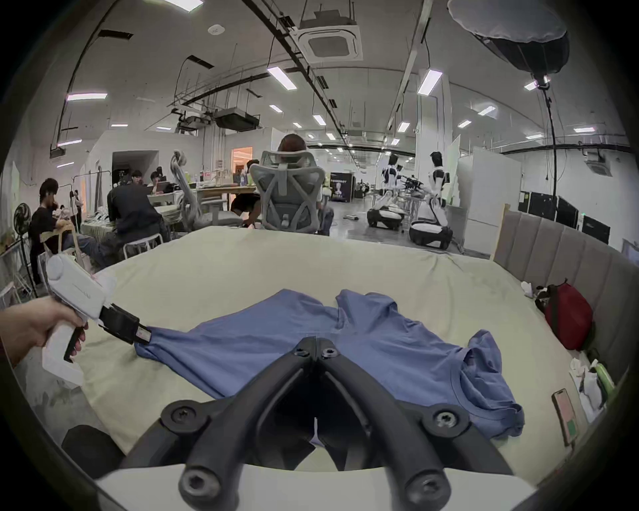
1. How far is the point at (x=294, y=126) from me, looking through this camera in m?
6.79 m.
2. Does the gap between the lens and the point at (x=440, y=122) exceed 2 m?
Yep
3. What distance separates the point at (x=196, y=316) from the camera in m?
Around 0.38 m.
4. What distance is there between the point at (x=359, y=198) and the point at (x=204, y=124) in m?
Around 6.69 m.
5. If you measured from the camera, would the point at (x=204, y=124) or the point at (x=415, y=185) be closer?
That's the point at (x=415, y=185).
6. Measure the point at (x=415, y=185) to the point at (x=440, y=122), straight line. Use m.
Straight line: 3.79 m.
